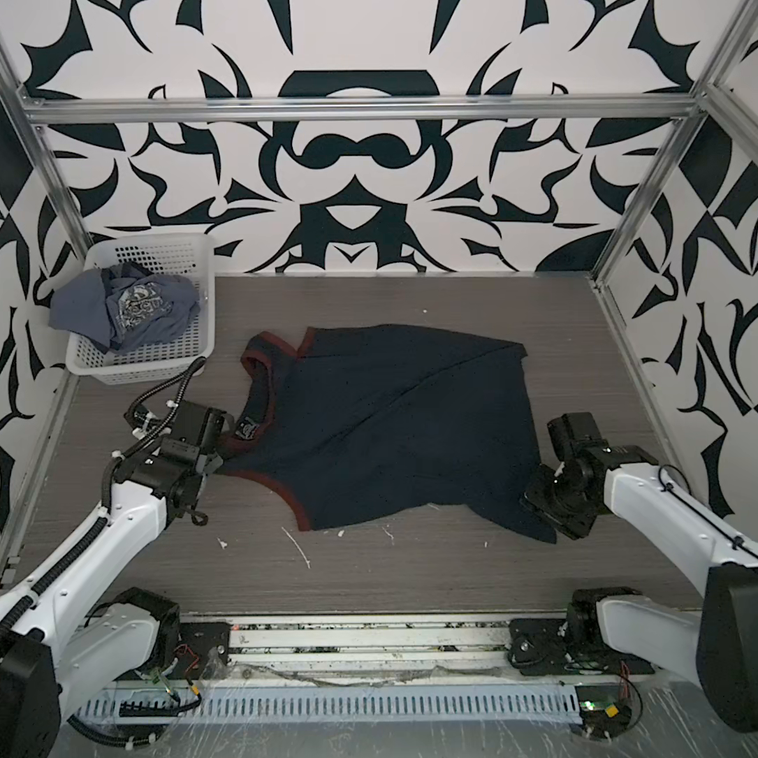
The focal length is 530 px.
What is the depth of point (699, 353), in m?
0.96
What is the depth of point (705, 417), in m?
0.94
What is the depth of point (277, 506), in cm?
90.1
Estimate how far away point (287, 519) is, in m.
0.88
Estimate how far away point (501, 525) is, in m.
0.86
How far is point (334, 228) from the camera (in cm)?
118.0
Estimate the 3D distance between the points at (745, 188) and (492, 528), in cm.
69.4
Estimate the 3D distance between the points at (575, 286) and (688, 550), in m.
0.85
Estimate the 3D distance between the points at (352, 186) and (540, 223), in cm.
43.0
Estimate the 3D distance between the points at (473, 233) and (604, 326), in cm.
35.3
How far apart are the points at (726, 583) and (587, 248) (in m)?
0.93
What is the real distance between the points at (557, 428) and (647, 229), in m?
0.62
